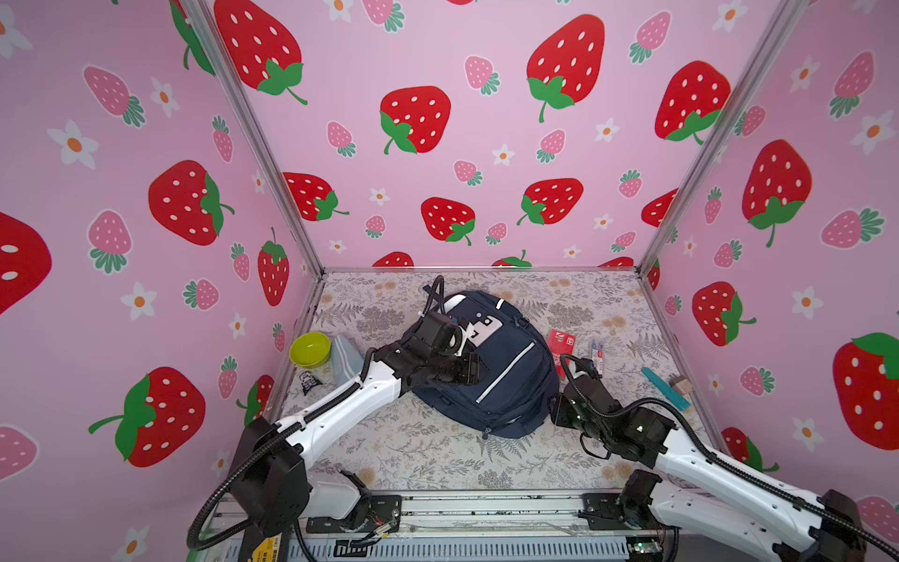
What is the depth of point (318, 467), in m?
0.825
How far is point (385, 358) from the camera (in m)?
0.571
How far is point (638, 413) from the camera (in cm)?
57.5
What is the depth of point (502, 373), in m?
0.894
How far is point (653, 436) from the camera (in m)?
0.540
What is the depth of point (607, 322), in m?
1.097
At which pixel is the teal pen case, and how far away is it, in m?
(654, 378), 0.969 m
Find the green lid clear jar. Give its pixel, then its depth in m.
(318, 348), 0.995 m
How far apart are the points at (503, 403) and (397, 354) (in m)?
0.374
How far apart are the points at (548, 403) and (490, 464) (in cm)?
20.8
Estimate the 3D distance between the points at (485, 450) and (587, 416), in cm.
33.4
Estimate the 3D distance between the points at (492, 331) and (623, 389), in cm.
39.4
